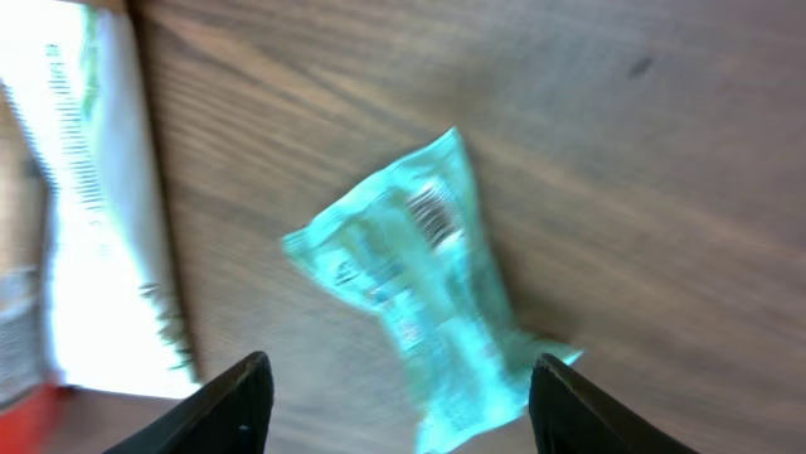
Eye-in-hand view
**What is the current distance between the fingertips and the teal packet seen at 393,250?**
3.2 inches

**Left or right: which way must the jaws travel to line up with the white packet seen at 68,52?**
left

**How far does the TCP still need to travel forward to reach the level of the white packet seen at 68,52?**
3.4 inches

